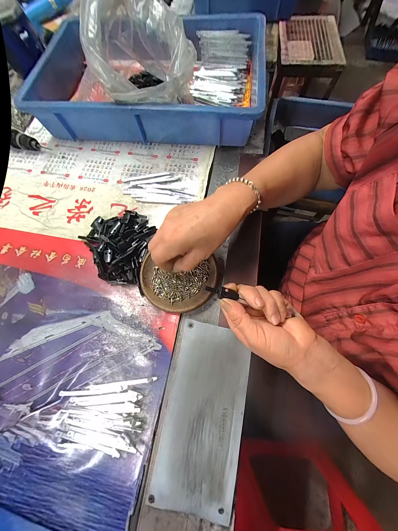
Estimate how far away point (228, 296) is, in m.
0.235
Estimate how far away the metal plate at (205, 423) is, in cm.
24.9
